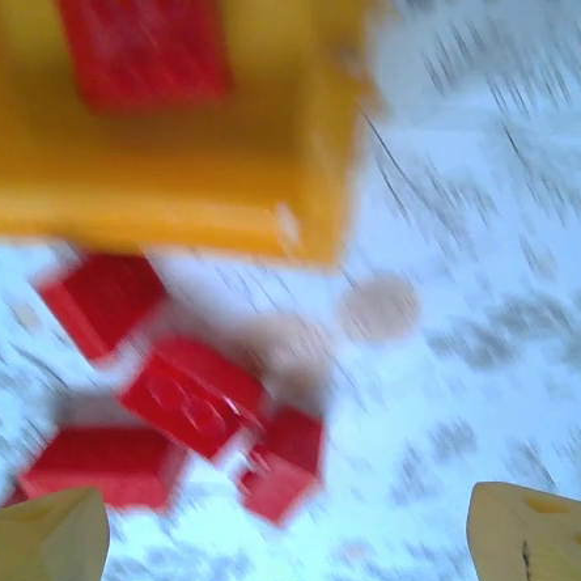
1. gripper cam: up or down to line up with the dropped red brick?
up
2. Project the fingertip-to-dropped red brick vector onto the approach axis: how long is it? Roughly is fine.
~0.08 meters
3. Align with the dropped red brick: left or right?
left
